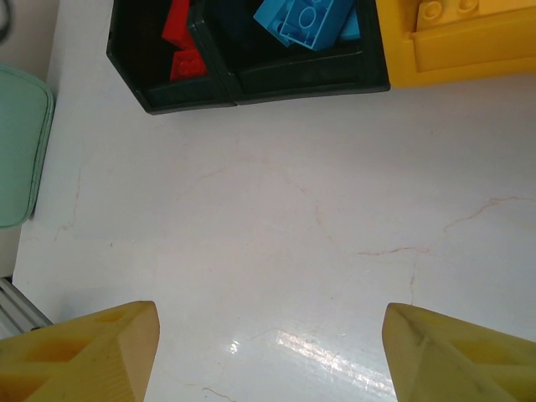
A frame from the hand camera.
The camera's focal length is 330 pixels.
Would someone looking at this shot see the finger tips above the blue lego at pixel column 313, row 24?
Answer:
no
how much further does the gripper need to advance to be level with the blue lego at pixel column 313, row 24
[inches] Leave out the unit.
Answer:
6.5
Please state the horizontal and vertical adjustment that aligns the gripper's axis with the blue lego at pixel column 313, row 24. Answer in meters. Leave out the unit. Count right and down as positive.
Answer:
(+0.027, -0.079)
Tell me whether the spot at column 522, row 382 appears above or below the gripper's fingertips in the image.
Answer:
below
